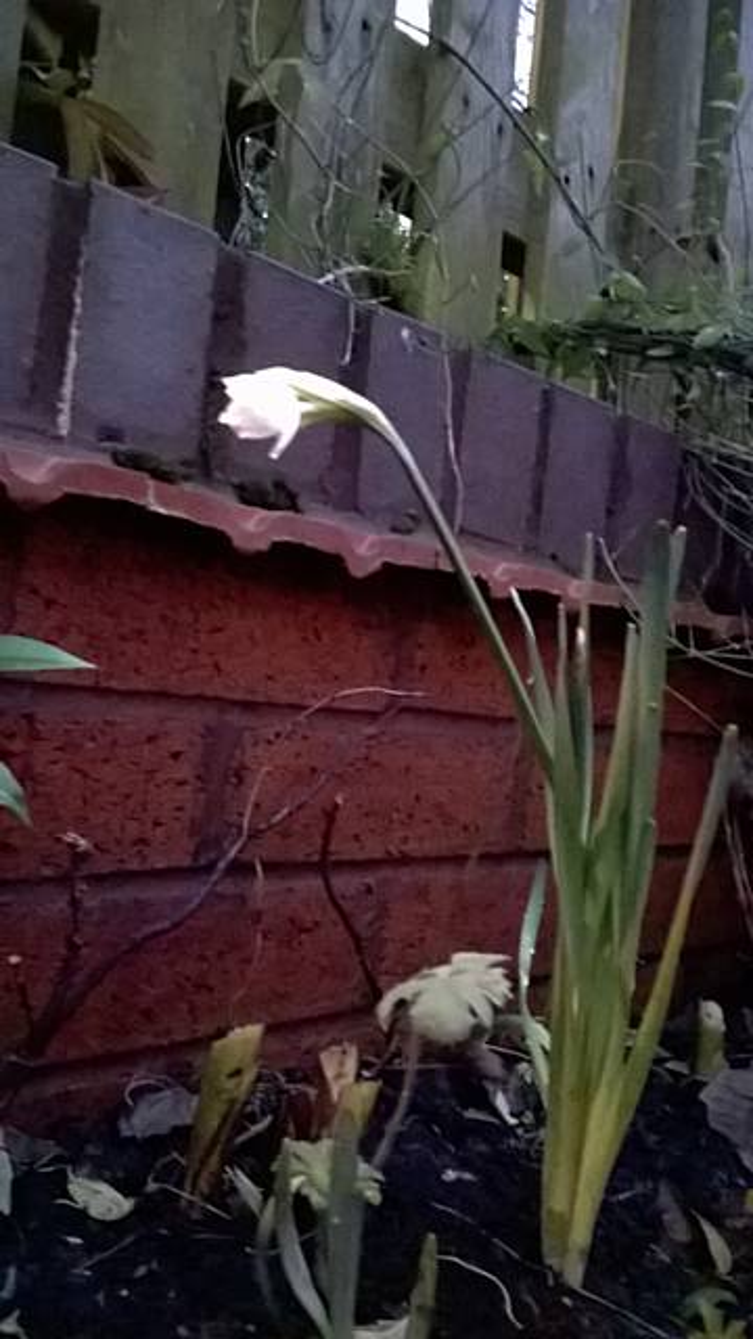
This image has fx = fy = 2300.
The 3D distance between the green foliage located at x=603, y=904 and the twig on ground located at x=339, y=904 comes to 220 millimeters.
Measured from the camera, the white daffodil flower located at x=291, y=406 is 897 millimeters away.
Looking through the camera, the green foliage located at x=603, y=904 is about 980 millimeters away.
The range from the camera to the green strap leaf located at x=526, y=980 is 1051 millimeters.
The straight-line distance between the small green stem located at x=469, y=586 and the white daffodil flower located at x=291, y=406 is 115 millimeters.
The Euclidean distance from the point at x=155, y=724 to the green strap leaf located at x=526, y=980 measures 213 millimeters.
